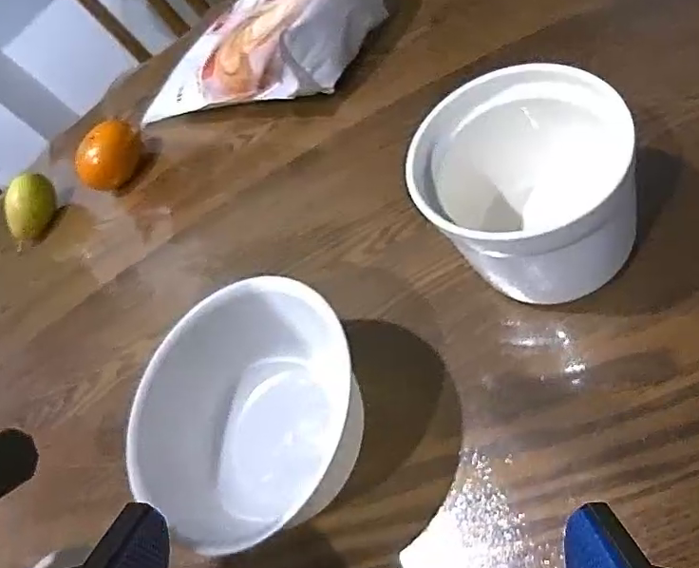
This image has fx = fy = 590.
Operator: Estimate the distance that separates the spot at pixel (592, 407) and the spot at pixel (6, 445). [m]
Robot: Roughly 0.202 meters.
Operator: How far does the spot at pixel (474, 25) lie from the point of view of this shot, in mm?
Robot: Somewhere near 341 millimeters.
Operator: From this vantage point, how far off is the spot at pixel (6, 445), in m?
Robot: About 0.160 meters from the camera.
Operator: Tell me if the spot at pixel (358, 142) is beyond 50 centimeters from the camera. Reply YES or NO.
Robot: NO.
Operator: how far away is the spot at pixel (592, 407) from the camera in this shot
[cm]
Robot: I'd estimate 19.5 centimeters.
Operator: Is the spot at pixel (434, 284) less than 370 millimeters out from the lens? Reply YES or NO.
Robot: YES.
